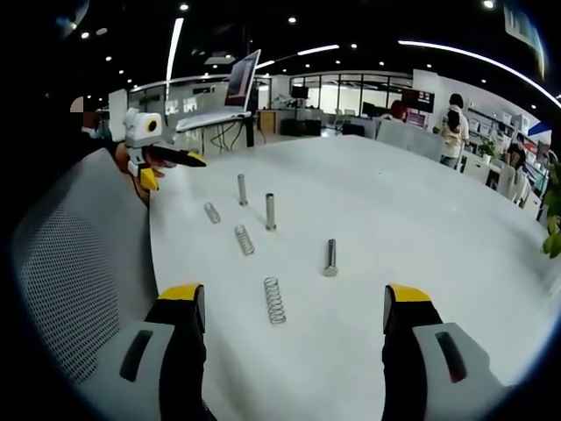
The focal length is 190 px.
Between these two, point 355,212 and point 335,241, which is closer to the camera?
point 335,241

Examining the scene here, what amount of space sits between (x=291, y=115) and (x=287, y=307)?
17.443ft

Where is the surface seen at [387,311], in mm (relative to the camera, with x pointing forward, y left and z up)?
(86, -58, -61)

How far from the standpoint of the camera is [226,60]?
144.50 inches

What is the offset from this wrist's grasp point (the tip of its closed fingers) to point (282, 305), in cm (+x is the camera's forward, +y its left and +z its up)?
(5.2, 1.0, -4.1)

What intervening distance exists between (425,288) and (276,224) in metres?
0.248

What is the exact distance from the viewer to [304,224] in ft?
0.987

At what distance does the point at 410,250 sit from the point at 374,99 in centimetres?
557.2

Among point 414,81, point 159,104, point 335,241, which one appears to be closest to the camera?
point 335,241

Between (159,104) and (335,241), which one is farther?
(159,104)

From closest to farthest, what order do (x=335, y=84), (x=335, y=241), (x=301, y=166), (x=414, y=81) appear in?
1. (x=335, y=241)
2. (x=301, y=166)
3. (x=414, y=81)
4. (x=335, y=84)

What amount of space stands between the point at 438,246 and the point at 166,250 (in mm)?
451

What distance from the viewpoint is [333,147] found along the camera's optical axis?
31.61 inches

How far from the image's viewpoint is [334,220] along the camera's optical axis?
312mm

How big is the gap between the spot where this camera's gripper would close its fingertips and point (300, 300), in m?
0.071

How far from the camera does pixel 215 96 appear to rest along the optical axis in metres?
4.430

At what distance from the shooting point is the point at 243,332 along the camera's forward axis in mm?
148

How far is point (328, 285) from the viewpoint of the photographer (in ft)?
0.659

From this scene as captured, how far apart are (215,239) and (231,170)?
0.994ft

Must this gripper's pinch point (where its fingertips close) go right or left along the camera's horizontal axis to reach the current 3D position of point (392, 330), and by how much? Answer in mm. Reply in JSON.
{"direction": "right", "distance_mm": 51}

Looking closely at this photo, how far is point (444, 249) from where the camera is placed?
0.235 metres

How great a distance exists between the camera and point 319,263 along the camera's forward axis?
0.758 feet

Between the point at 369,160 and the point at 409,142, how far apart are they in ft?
1.876

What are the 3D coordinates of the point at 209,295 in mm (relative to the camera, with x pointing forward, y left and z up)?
(182, 90, -99)

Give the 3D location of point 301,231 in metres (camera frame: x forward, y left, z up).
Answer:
(0.287, -0.020, -0.036)

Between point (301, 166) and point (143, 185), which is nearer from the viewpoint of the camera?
point (143, 185)

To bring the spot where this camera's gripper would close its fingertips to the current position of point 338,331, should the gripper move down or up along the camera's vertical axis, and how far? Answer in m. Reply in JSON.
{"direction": "down", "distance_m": 0.060}
